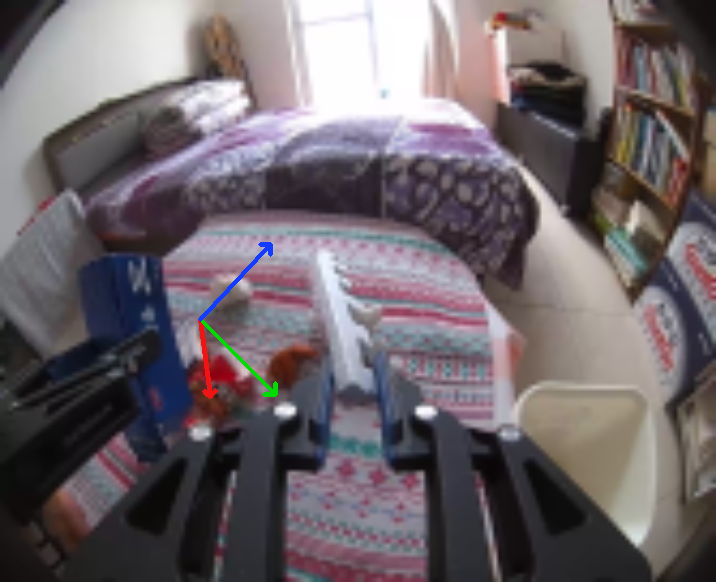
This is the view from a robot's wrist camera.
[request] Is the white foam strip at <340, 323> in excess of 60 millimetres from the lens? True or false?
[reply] true
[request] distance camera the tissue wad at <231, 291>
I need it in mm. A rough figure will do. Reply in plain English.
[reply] About 339 millimetres from the camera.
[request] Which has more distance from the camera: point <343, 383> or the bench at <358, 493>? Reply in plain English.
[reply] The bench at <358, 493>, I'd say.
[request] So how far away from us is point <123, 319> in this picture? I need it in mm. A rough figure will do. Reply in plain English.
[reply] Approximately 114 millimetres.
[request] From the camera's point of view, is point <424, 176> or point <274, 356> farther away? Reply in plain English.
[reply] Probably point <424, 176>.
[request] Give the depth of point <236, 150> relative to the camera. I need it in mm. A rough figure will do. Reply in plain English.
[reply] Roughly 706 millimetres from the viewpoint.
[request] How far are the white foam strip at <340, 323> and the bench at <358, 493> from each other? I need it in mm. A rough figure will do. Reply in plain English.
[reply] The distance is about 167 millimetres.
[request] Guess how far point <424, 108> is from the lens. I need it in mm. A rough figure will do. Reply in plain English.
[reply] Approximately 988 millimetres.
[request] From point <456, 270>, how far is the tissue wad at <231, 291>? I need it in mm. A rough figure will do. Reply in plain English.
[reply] 318 millimetres or so.
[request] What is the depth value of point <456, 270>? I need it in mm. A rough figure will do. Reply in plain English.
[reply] I'd estimate 388 millimetres.
